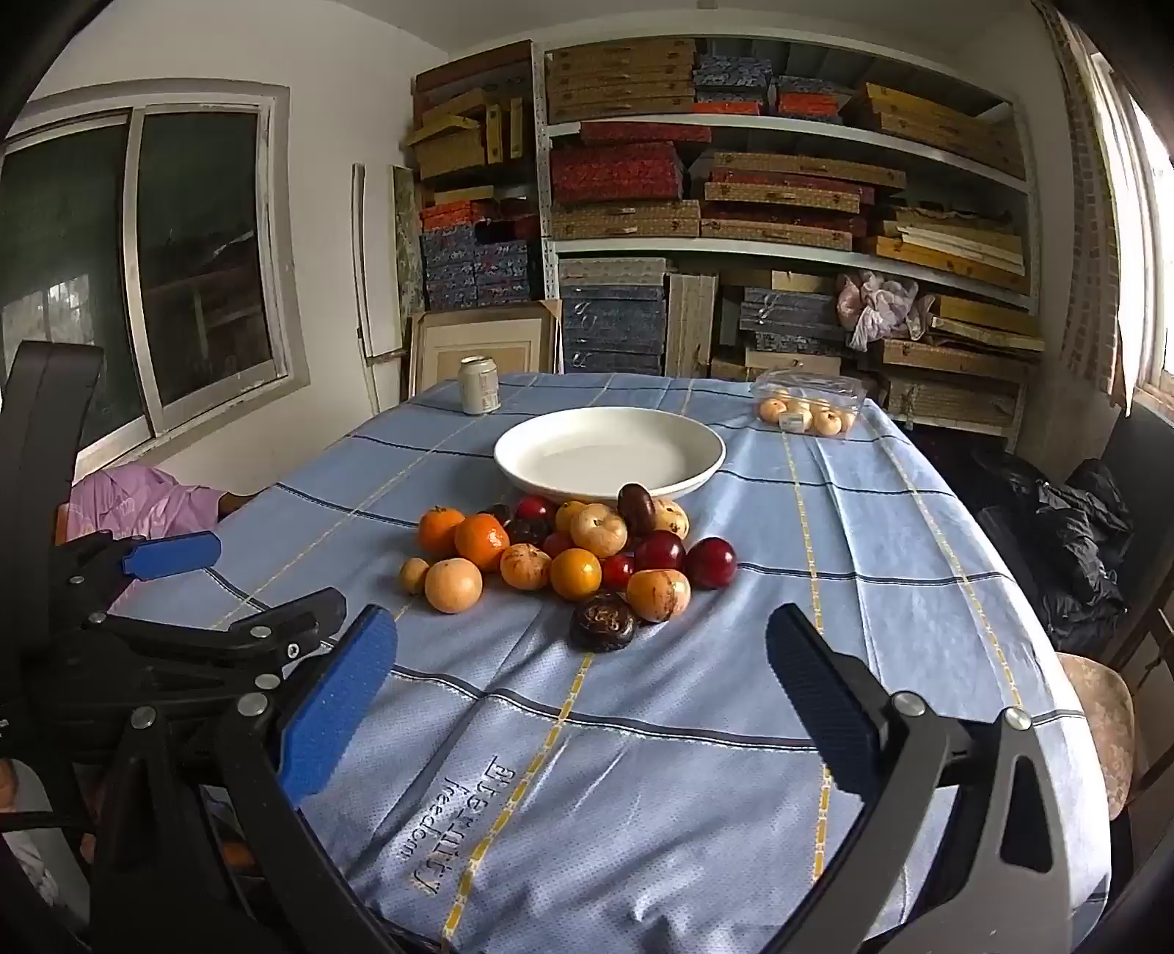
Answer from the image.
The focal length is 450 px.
Can I get the width of the dark wrinkled fruit at <605, 621>? [cm]
Answer: 4.3 cm
Can you see whether the white plate or the dark wrinkled fruit at <605, 621> is farther from the camera?
Answer: the white plate
What's the camera's distance to the can? [cm]
Answer: 69.9 cm
